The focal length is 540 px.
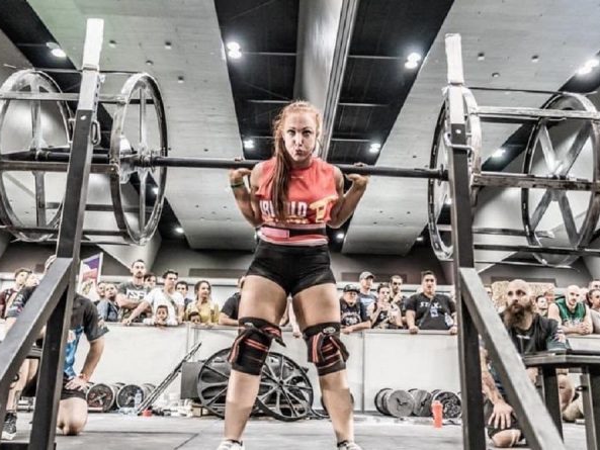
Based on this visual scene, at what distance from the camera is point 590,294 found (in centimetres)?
682

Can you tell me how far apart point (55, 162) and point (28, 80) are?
28.6 inches

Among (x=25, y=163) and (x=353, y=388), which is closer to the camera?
(x=25, y=163)

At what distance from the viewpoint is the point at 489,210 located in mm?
13677

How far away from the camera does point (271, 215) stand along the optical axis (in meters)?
2.02

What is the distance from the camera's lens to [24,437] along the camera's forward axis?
362 cm

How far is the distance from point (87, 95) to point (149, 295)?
555 centimetres

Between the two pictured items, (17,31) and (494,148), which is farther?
(494,148)

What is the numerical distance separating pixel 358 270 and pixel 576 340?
11.7 metres

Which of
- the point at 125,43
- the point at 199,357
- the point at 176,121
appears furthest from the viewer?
the point at 176,121

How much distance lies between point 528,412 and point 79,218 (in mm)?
1360

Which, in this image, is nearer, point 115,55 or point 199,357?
point 199,357

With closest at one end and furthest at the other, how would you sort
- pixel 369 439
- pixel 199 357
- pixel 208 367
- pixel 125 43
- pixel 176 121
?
pixel 369 439 < pixel 208 367 < pixel 199 357 < pixel 125 43 < pixel 176 121

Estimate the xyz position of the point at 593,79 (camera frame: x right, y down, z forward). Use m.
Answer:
(4.77, -2.37, 8.85)

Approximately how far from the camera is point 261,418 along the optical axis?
5328 millimetres

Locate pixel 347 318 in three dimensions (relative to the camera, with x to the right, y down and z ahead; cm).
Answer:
(59, 115, 673)

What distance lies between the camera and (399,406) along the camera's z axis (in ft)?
20.0

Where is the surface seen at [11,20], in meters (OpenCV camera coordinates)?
(-4.19, -2.97, 7.90)

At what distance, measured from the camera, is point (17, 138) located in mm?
8894

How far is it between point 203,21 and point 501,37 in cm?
378

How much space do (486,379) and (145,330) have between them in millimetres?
4132

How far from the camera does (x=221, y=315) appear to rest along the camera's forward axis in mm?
6569

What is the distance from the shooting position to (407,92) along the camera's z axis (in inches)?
312
